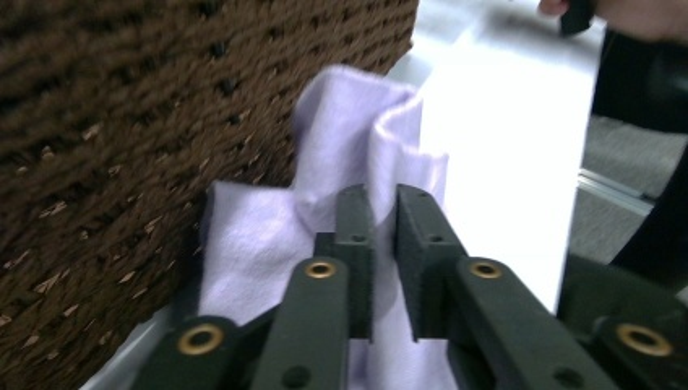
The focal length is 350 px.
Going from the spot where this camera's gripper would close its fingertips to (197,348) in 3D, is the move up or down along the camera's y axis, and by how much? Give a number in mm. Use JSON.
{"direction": "down", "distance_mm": 18}

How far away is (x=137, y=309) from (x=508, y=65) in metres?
0.293

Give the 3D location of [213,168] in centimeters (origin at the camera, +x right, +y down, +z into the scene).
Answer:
(-4.4, -0.9, 11.9)

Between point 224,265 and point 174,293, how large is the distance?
5.4 cm

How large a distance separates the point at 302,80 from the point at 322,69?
0.015 metres

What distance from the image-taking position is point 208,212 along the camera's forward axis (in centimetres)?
12.2

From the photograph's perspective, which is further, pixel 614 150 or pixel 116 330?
pixel 614 150

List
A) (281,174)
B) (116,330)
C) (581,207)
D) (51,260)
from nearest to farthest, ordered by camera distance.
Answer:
(51,260) → (116,330) → (281,174) → (581,207)

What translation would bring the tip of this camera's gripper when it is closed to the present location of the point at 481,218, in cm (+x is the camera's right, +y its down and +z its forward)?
(6.0, 0.4, 6.5)

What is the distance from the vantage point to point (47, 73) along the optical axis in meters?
0.064

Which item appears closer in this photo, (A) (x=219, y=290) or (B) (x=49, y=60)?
(B) (x=49, y=60)

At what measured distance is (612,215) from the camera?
3.465ft

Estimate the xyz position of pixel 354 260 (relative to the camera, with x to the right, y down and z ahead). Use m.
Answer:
(0.002, 0.014, 0.075)

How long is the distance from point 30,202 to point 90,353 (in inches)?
2.37

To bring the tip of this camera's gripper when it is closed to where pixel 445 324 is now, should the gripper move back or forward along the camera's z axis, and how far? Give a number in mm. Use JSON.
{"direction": "back", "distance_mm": 38}

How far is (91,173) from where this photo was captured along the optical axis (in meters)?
0.081

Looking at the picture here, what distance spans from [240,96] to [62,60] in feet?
0.182

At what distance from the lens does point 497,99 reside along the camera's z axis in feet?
0.810

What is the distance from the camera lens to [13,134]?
64 mm

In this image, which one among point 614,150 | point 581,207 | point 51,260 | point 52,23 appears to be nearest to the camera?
point 52,23

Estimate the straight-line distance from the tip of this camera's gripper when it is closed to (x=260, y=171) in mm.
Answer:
61

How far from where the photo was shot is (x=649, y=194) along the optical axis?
112.4cm

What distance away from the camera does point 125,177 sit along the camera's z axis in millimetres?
90

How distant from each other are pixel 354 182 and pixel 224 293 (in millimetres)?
48

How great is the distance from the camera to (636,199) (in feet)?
3.628

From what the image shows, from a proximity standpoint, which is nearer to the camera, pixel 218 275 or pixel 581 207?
pixel 218 275

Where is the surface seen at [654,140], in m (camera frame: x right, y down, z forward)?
(1.157, -0.204, 1.302)
